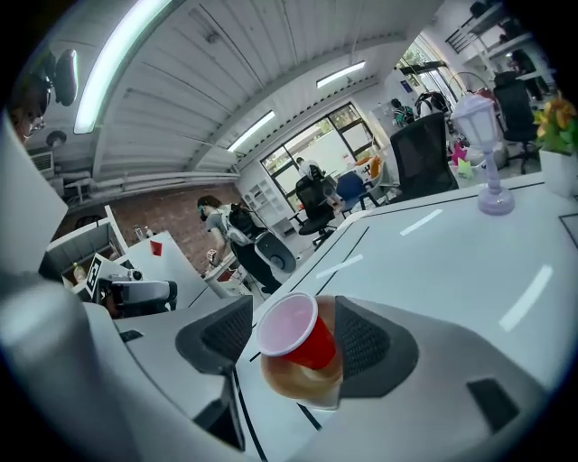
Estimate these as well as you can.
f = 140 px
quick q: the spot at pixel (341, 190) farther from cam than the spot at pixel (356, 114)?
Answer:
No.
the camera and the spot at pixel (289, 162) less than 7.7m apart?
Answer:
Yes.
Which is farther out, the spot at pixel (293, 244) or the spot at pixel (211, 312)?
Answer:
The spot at pixel (293, 244).
